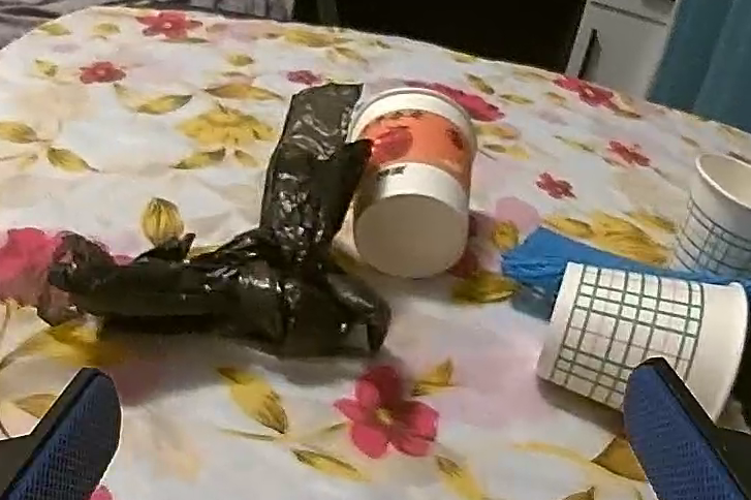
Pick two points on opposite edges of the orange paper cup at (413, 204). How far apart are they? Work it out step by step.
Physical size ~ 10.3 cm
Edge pixels: (413, 87), (413, 279)
Size in the image = 279 - 87 = 192 px
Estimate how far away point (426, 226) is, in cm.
29.0
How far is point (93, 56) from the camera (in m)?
0.481
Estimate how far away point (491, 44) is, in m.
1.586
